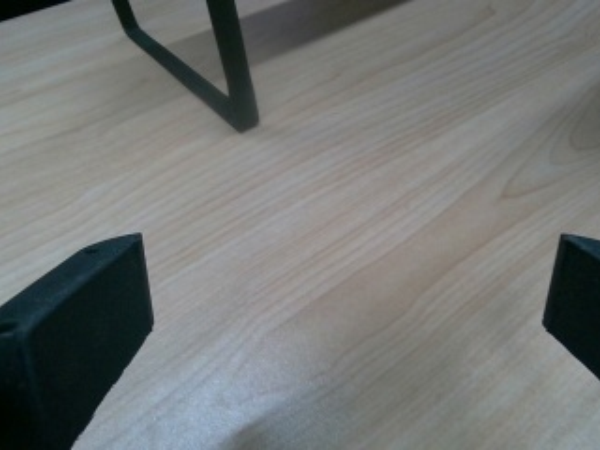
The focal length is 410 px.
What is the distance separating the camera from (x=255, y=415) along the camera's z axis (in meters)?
0.141

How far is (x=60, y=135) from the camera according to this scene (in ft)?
0.922

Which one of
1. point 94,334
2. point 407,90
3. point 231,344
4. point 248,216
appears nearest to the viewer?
point 94,334

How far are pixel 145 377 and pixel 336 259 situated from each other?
90mm

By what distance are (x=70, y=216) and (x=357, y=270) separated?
0.523ft

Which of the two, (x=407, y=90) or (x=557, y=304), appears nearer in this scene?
(x=557, y=304)

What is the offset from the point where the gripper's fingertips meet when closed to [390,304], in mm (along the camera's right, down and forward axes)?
(25, 24, 49)

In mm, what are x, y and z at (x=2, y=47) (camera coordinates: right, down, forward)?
(-298, -177, 409)

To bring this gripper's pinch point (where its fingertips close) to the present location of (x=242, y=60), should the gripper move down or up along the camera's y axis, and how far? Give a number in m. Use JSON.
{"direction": "up", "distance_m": 0.099}

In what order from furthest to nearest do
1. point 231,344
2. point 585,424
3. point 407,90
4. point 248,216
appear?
point 407,90 → point 248,216 → point 231,344 → point 585,424

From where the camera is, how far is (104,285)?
3.11 inches

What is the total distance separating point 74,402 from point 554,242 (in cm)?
18.2

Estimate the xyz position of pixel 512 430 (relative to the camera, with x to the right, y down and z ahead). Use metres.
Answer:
(0.067, 0.065, 0.127)

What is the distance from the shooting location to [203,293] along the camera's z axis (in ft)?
0.585

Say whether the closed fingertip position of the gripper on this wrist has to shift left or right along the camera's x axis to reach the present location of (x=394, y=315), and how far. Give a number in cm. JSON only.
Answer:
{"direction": "right", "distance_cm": 2.6}

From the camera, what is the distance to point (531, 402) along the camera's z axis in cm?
13.2

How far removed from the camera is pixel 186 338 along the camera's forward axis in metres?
0.165

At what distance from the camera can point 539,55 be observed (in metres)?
0.277

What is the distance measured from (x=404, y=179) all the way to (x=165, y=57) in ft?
0.764

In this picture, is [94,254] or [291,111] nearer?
[94,254]

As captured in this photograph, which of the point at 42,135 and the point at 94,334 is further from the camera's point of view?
the point at 42,135

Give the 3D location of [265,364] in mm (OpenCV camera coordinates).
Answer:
(-13, 52, 153)

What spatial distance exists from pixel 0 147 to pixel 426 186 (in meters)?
0.282

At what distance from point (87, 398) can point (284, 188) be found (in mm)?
156

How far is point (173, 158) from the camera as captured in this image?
248mm

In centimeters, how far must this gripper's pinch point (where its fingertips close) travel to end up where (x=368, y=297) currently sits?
6.0

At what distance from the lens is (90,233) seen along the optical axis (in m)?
0.212
